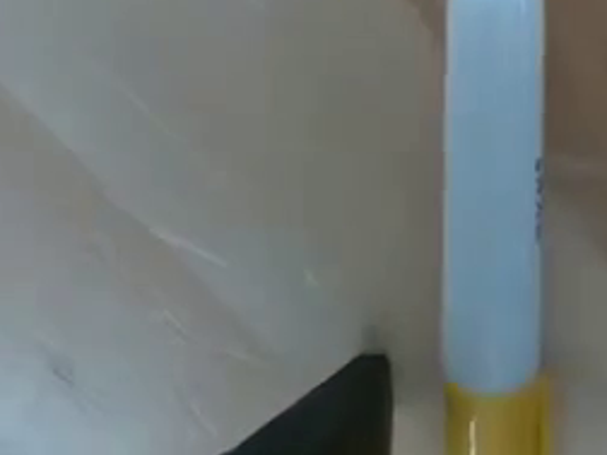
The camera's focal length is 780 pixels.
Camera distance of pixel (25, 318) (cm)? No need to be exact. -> Roughly 10cm
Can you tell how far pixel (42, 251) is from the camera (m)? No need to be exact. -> Roughly 0.10m
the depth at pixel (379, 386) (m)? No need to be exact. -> Roughly 0.09m
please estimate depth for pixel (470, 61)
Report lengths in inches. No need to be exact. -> Roughly 3in
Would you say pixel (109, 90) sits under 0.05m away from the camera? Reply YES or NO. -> NO
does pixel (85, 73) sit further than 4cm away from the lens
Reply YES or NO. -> YES
